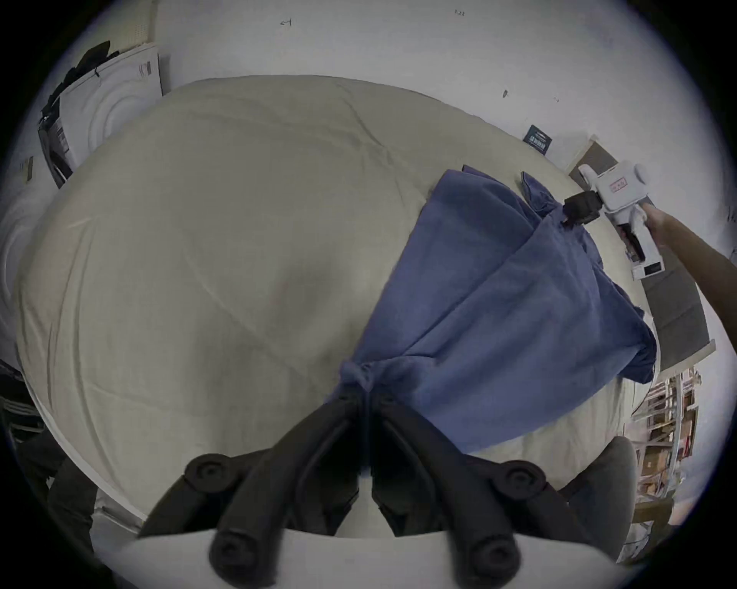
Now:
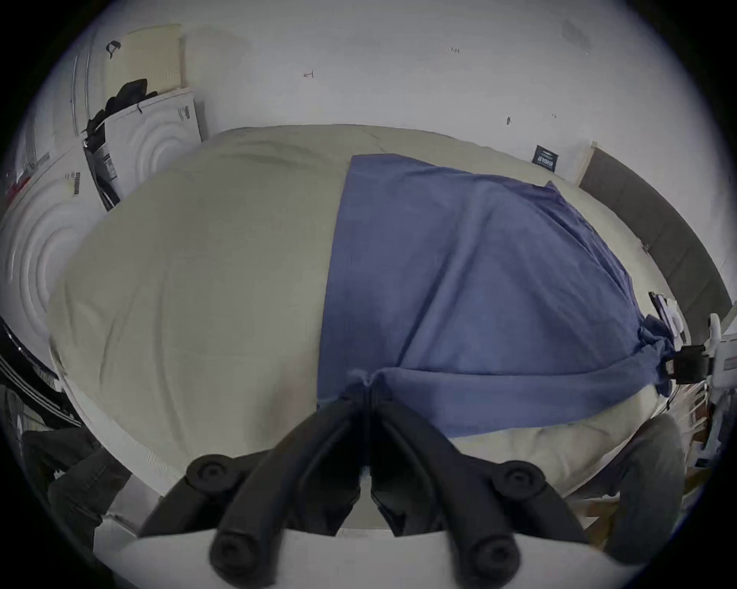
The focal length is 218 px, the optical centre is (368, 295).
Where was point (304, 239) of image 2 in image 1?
[201, 233]
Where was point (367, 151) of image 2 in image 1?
[327, 105]
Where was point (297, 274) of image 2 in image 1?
[184, 290]
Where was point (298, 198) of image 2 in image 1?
[215, 170]
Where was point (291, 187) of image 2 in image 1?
[214, 154]
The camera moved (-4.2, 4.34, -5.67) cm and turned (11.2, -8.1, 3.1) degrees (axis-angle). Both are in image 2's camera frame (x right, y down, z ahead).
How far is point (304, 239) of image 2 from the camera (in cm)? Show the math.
Match in image 1: (201, 233)
Lens distortion: too large to triangulate
Estimated depth ≈ 20.6 cm
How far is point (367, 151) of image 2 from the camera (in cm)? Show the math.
Match in image 1: (327, 105)
Lens distortion: too large to triangulate
Estimated depth ≈ 41.4 cm
